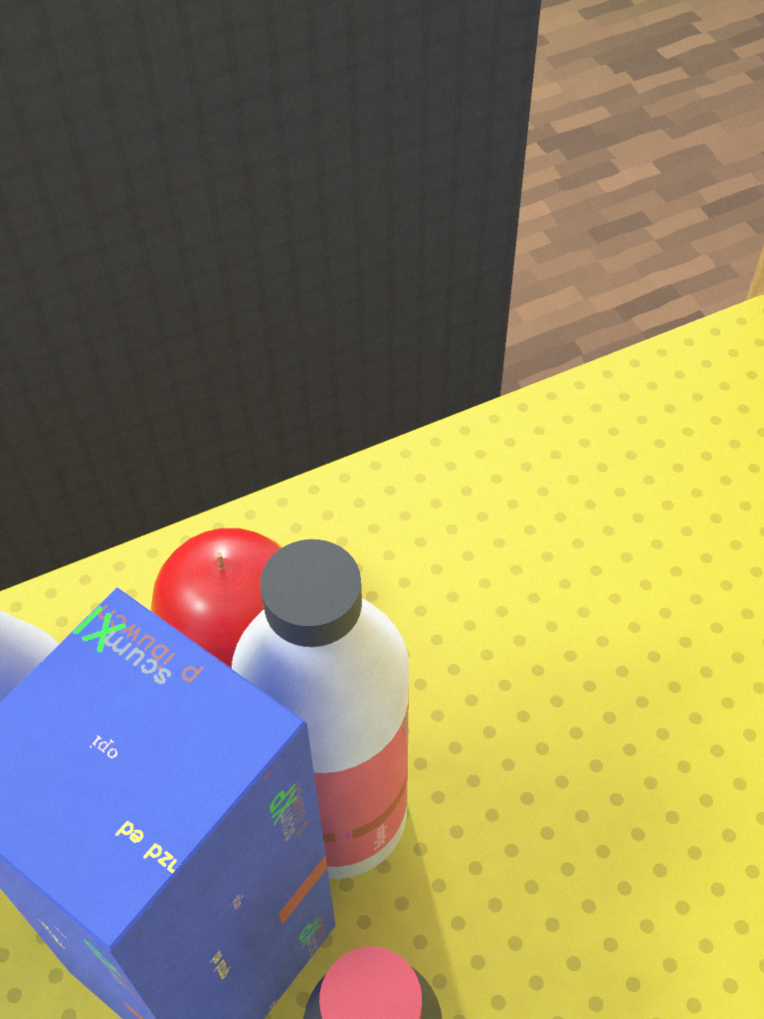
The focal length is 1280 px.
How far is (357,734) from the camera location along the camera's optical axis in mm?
408

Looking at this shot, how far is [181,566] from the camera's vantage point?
52.9 centimetres

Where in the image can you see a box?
(161, 822)

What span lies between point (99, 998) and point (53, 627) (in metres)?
0.168

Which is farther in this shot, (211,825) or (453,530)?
(453,530)

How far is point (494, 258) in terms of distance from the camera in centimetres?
101.6

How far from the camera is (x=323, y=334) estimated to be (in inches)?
39.17

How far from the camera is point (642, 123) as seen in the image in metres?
2.089

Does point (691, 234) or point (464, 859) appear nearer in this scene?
point (464, 859)

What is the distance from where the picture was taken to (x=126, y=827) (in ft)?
1.078

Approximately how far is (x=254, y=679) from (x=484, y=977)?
17.2 cm

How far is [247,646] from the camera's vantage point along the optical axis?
1.354ft

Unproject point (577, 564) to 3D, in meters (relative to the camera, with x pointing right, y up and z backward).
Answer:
(0.091, -0.026, -0.595)

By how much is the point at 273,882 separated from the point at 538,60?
2.016 metres

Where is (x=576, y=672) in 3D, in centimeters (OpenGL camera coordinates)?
(8.6, -7.2, -56.4)

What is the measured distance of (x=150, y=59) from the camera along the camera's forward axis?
738 millimetres

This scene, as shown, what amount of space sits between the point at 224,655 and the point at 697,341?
312 millimetres

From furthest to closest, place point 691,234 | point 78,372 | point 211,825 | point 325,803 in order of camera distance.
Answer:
point 691,234
point 78,372
point 325,803
point 211,825
